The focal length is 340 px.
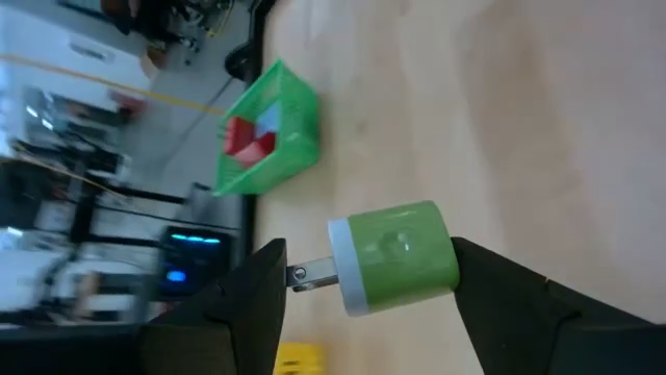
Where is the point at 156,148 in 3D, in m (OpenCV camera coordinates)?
(-2.675, -0.636, 5.008)

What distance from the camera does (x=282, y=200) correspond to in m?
0.399

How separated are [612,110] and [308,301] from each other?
10.70 inches

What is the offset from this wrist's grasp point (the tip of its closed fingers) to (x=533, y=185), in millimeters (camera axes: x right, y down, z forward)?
(102, -22, 81)

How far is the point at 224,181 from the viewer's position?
416 millimetres

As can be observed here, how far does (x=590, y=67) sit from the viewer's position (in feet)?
0.589

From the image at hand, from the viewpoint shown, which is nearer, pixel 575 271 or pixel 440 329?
pixel 575 271

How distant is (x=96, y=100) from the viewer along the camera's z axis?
5.173 m

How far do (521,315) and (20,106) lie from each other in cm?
587.3

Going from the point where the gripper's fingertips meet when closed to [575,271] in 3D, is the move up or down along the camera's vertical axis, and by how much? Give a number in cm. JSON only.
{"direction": "down", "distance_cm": 2.1}

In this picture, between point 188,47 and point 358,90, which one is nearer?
point 358,90

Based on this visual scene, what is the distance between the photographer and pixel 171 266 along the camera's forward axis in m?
2.258

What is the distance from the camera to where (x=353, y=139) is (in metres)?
0.322

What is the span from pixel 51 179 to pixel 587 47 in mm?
3269

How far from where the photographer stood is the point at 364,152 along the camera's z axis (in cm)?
30.6

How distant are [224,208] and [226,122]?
244.3 centimetres

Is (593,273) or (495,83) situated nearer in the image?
(593,273)

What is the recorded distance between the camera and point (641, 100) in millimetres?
160

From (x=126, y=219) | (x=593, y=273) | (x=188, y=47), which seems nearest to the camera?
(x=593, y=273)

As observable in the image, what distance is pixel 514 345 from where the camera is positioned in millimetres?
72

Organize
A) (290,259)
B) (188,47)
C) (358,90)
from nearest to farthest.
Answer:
(358,90)
(290,259)
(188,47)

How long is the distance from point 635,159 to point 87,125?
19.902ft

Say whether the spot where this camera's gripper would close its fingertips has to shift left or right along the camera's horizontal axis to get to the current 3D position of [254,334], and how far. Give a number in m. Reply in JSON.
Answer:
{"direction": "left", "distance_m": 0.028}

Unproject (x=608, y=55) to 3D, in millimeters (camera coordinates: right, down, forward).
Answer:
(142, -71, 174)

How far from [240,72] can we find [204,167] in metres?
2.961

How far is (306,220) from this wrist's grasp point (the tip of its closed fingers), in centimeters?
24.9

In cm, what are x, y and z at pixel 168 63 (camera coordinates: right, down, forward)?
(-274.3, -209.2, 547.5)
